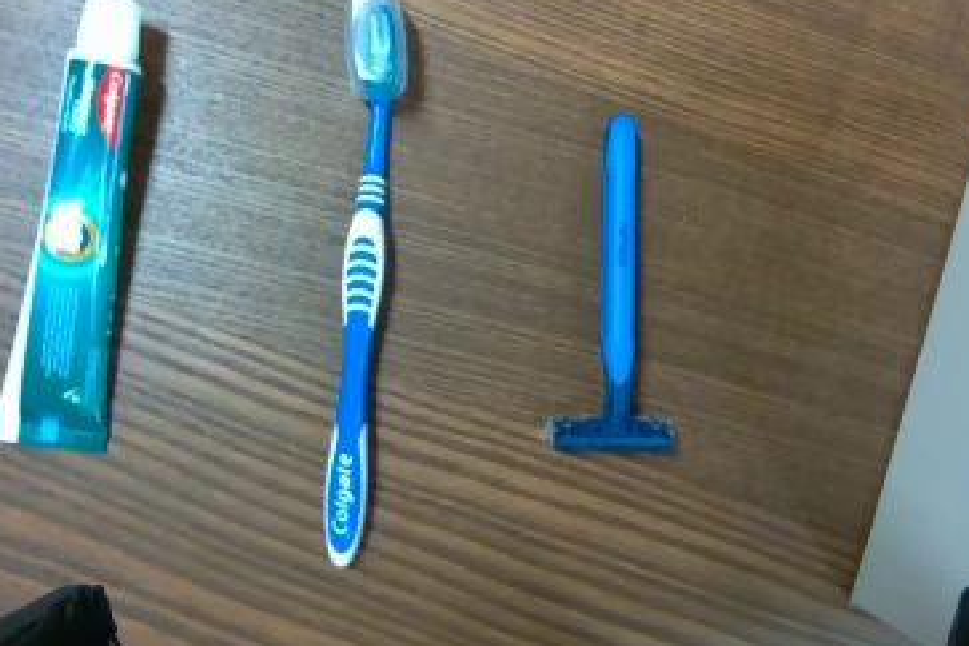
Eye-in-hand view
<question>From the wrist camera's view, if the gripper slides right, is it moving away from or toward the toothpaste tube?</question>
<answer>away from</answer>
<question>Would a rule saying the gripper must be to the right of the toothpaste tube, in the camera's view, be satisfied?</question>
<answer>yes</answer>
